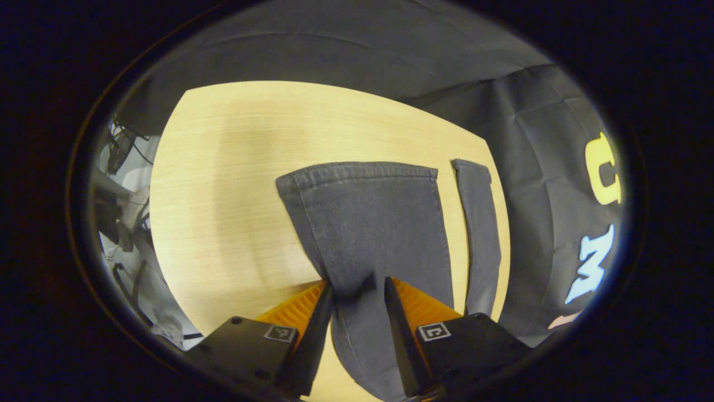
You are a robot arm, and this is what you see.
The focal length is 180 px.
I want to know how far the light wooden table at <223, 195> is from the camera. ~4.7 inches
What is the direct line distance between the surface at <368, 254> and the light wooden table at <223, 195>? ~5.9 inches
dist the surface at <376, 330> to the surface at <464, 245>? ~9.0 inches
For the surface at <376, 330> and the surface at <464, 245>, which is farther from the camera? The surface at <464, 245>
